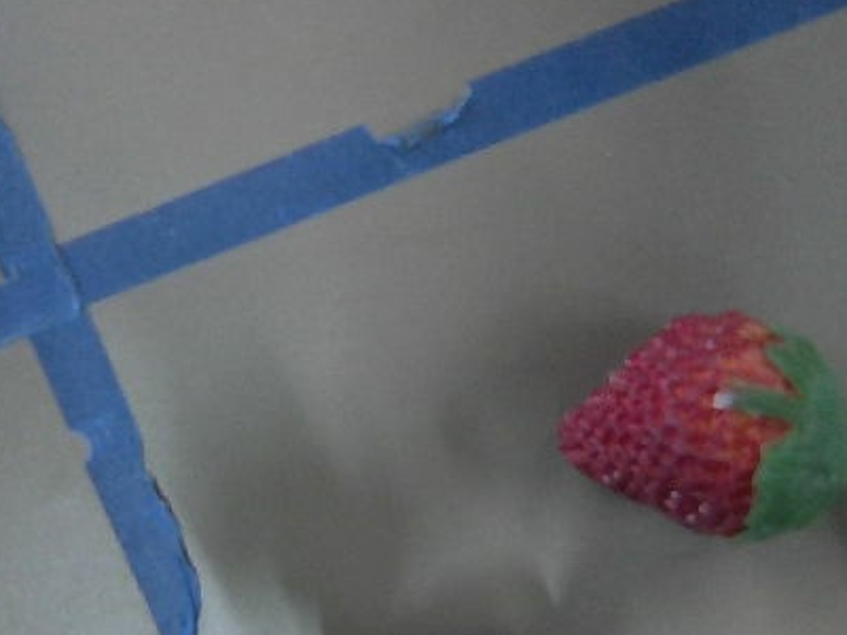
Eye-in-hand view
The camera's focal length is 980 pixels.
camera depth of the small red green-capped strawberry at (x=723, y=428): 5 in.
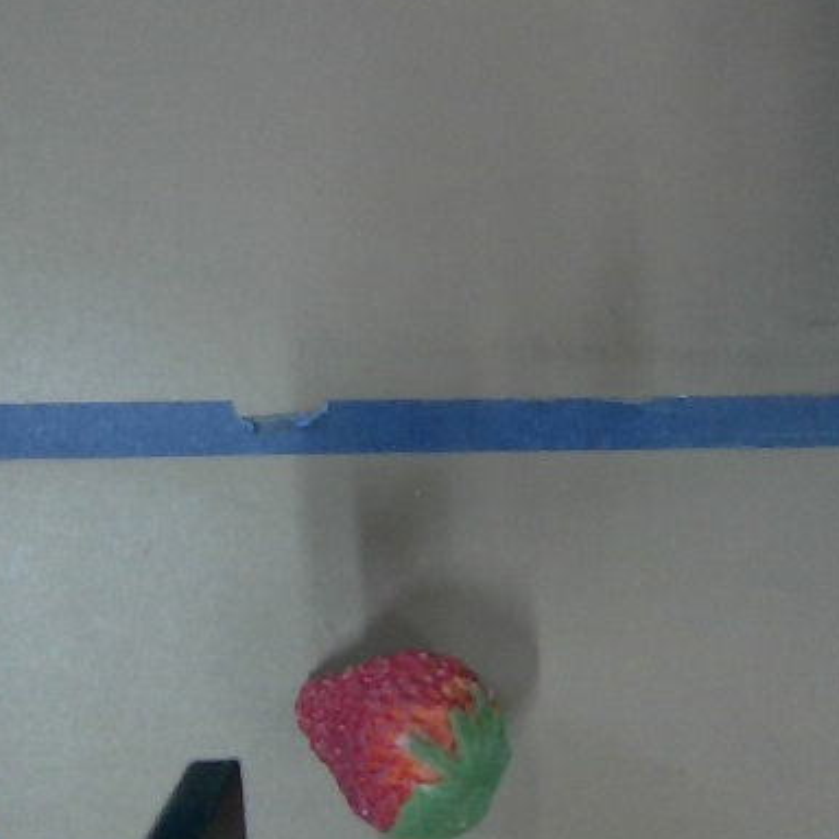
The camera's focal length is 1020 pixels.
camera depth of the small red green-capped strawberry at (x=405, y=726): 7 in.
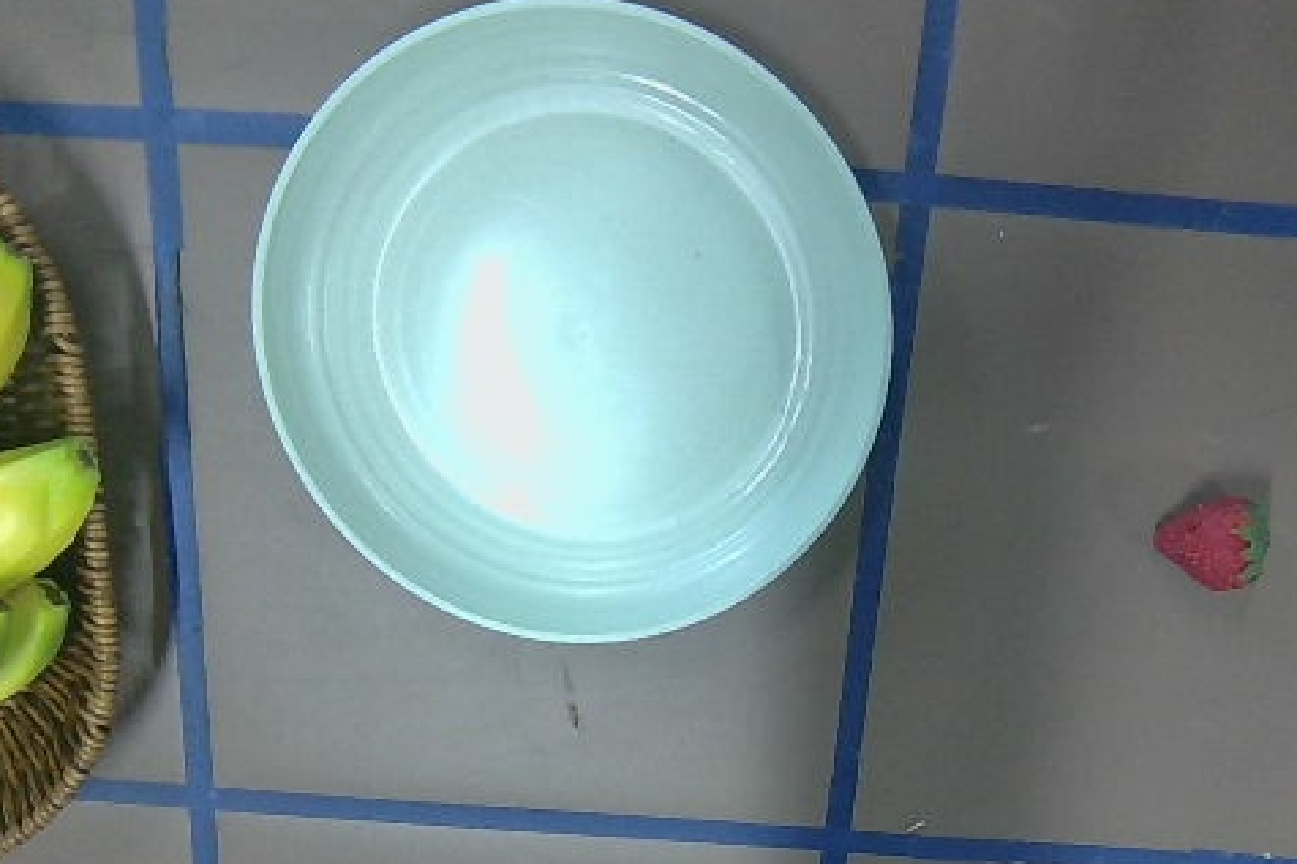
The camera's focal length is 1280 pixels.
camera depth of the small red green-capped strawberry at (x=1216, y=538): 17 in.
